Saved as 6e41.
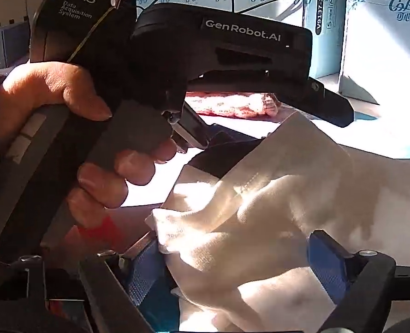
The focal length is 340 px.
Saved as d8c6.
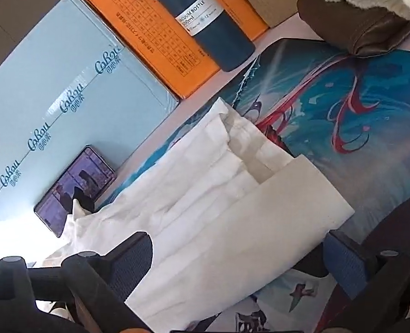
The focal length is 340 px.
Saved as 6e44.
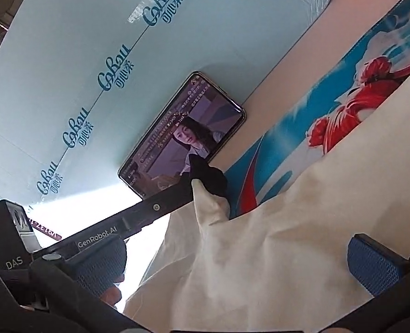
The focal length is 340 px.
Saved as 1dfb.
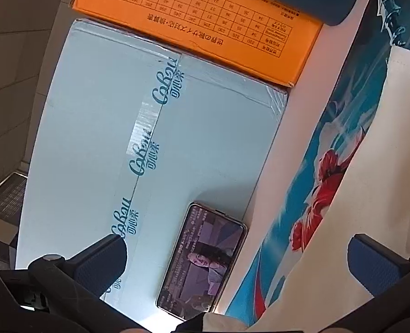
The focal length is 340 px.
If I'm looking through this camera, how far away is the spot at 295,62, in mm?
376 mm
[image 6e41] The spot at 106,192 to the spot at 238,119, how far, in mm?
230 mm
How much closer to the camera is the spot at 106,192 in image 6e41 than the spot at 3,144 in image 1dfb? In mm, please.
3339 mm
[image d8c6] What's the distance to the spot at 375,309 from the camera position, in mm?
62 mm
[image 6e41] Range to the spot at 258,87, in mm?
169 mm
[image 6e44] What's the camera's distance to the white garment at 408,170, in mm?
140 mm
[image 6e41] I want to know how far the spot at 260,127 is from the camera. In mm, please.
347 mm
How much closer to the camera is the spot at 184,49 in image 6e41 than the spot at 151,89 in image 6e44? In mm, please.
219 mm
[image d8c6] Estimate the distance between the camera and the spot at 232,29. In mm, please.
482 mm
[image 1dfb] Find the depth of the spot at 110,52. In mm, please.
370 mm
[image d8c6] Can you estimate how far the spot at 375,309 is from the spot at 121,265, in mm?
87 mm
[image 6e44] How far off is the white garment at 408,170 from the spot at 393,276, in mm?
70 mm
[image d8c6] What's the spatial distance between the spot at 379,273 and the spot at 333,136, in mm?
147 mm
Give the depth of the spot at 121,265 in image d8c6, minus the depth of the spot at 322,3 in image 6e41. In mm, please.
-345 mm
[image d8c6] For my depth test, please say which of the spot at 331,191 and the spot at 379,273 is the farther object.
the spot at 331,191
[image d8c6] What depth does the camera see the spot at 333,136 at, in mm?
213 mm
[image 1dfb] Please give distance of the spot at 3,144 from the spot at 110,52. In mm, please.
3857 mm
